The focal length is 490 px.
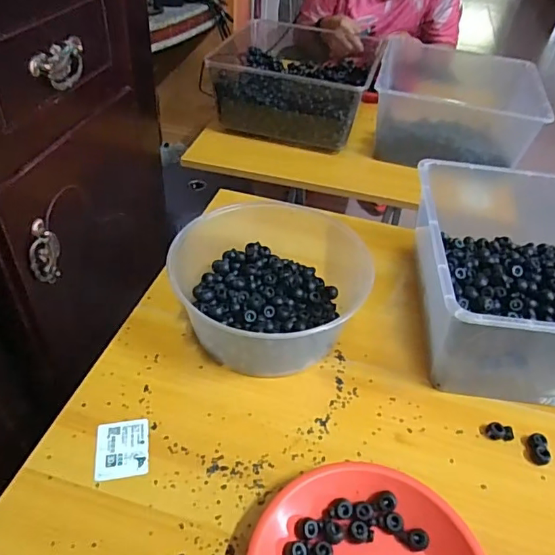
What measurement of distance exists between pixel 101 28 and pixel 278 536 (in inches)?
22.94

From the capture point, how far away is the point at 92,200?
0.678m

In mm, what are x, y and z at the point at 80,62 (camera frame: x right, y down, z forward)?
(-219, -239, 548)

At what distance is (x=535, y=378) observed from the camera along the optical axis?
53.9 centimetres

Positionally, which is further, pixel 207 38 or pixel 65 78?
pixel 207 38

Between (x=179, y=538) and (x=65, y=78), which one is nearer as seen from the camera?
(x=179, y=538)

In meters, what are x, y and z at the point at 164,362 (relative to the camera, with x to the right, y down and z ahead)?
(-0.130, 0.097, 0.564)

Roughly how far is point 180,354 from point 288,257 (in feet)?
0.638

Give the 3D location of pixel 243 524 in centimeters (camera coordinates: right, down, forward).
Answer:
(-3.0, 22.1, 44.1)

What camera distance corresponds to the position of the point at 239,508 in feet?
1.477

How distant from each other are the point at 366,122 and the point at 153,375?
692 millimetres

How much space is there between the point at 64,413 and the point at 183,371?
5.01 inches

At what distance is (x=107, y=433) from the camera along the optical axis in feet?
1.622

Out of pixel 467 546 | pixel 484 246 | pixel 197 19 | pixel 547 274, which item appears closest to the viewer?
pixel 467 546

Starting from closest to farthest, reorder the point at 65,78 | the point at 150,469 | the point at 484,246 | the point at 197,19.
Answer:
the point at 150,469 → the point at 65,78 → the point at 484,246 → the point at 197,19

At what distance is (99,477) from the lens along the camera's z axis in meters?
0.461

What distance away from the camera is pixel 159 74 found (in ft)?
4.329

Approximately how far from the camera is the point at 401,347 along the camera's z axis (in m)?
0.600

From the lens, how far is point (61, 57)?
1.722ft

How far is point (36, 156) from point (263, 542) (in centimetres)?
44.4

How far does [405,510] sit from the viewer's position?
1.451 feet

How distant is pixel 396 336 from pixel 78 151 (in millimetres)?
463

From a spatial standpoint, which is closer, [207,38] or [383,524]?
[383,524]
